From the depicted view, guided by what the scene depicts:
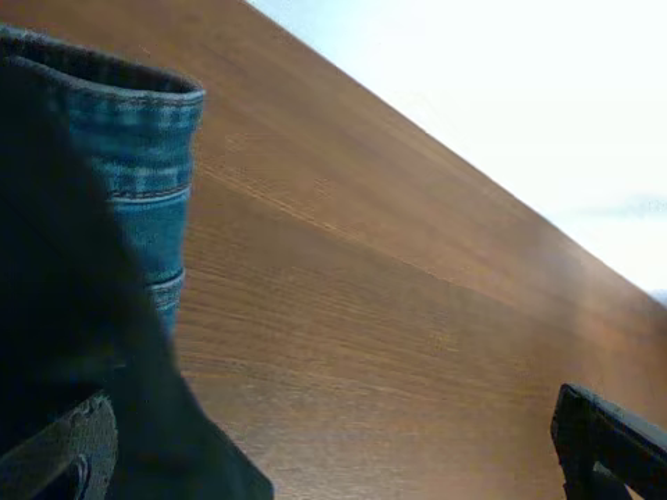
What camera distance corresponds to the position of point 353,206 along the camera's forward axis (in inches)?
13.27

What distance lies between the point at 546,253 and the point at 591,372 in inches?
6.57

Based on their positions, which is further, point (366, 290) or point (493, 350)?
point (493, 350)

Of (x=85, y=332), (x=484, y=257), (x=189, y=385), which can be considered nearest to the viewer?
(x=85, y=332)

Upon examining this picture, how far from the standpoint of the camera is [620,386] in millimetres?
648

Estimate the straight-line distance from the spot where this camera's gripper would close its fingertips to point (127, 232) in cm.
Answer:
11.1

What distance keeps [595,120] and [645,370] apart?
0.554 meters

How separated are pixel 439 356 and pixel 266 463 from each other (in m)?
0.178

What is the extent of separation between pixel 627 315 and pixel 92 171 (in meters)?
0.859

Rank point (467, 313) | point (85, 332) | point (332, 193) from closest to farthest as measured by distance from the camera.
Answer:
point (85, 332)
point (332, 193)
point (467, 313)

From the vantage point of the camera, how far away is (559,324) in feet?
1.806

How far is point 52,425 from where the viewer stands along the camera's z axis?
0.075 meters

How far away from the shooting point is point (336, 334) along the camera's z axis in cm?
29.2

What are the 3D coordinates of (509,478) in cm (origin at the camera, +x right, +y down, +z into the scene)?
(15.3, 19.9, 38.7)

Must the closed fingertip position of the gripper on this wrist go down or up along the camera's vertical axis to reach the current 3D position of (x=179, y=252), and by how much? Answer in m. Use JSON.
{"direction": "up", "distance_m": 0.033}

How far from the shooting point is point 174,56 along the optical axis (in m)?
0.261

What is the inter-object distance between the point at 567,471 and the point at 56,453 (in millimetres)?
95

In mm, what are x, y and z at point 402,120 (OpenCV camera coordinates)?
(64, -121, 419)

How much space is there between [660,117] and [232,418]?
45.3 centimetres

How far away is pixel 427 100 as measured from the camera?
15.83 inches

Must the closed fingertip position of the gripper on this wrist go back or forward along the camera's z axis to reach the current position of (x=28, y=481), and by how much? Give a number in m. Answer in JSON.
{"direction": "back", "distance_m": 0.026}

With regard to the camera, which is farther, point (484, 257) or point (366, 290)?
point (484, 257)

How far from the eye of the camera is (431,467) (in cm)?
32.1

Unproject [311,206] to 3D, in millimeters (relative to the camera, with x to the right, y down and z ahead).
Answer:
(-14, -30, 308)

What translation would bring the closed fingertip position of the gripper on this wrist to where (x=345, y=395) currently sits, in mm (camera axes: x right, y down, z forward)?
(8, 57, 188)

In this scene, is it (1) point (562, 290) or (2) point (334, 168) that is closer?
(2) point (334, 168)

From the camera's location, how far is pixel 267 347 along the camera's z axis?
25.3cm
